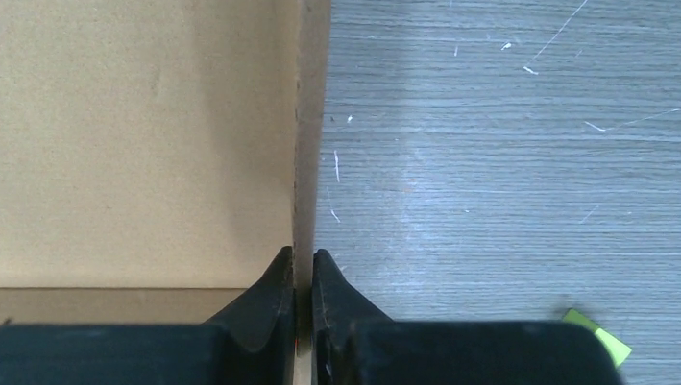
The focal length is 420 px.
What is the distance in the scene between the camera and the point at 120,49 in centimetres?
15.4

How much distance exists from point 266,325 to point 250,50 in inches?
4.66

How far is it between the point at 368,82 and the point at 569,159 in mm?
117

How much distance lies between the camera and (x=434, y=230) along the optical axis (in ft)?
0.759

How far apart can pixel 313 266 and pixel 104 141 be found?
108mm

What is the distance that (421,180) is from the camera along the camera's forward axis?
0.739 feet

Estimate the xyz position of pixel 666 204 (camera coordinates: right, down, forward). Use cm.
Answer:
(18.2, 0.7, 24.4)

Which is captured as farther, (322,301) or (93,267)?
(93,267)

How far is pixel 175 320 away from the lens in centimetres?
19.0

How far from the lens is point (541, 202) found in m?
0.235

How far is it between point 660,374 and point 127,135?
33.0 centimetres

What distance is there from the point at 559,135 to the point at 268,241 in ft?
0.536

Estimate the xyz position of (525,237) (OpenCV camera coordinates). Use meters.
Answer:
(0.103, 0.025, 0.238)

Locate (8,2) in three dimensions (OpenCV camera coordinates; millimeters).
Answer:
(-120, -69, 143)

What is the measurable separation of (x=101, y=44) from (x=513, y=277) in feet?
0.767

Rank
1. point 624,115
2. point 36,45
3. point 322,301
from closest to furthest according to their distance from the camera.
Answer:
point 322,301 < point 36,45 < point 624,115

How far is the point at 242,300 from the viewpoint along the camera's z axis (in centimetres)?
9.3

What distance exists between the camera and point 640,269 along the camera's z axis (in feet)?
0.818

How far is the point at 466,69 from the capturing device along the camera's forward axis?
0.218m

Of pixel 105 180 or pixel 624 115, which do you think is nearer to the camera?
pixel 105 180

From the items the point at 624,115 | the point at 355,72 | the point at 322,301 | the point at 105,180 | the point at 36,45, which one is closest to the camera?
the point at 322,301

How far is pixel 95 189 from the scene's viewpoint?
0.169 meters

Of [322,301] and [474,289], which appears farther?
[474,289]
